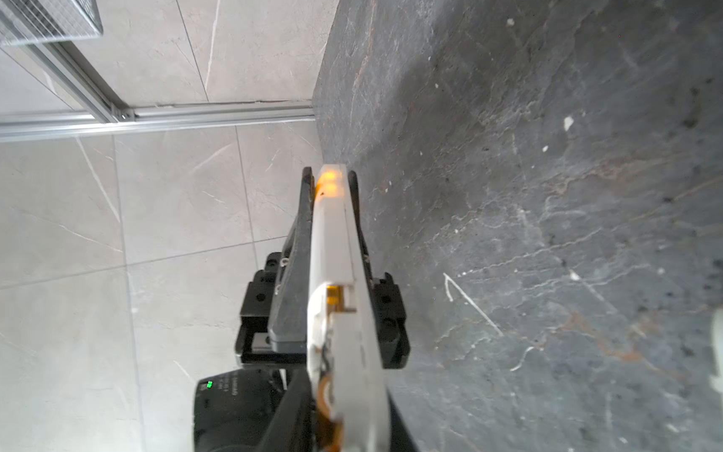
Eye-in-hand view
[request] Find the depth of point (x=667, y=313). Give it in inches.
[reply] Depth: 5.3 in.
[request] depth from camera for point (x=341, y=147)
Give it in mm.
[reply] The depth is 491 mm.
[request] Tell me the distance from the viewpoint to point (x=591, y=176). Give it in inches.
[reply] The camera is 6.0 in from point (x=591, y=176).
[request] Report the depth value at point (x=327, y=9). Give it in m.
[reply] It's 0.443 m away.
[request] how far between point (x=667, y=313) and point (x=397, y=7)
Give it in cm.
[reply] Just about 29.1 cm.
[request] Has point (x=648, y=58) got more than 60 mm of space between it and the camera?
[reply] yes
